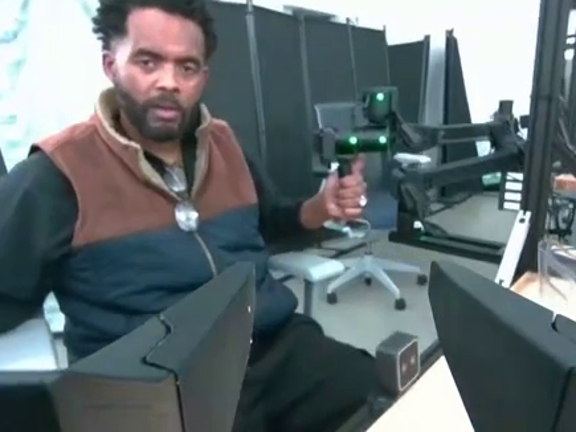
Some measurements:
Tell me the distance between point 336,317 and point 371,318.
a. 0.3 meters
b. 0.2 meters
Answer: b
Tell me the distance between point 543,12 and point 388,325.
a. 3.6 meters
b. 1.8 meters
Answer: b
Tell me the distance between point 119,232 and point 532,149.
a. 1.2 meters
b. 2.0 meters
c. 0.4 meters
d. 0.7 meters
Answer: d
Which is farther from the spot the photo was taken from, point 371,318 or point 532,149?
a. point 371,318
b. point 532,149
Answer: a
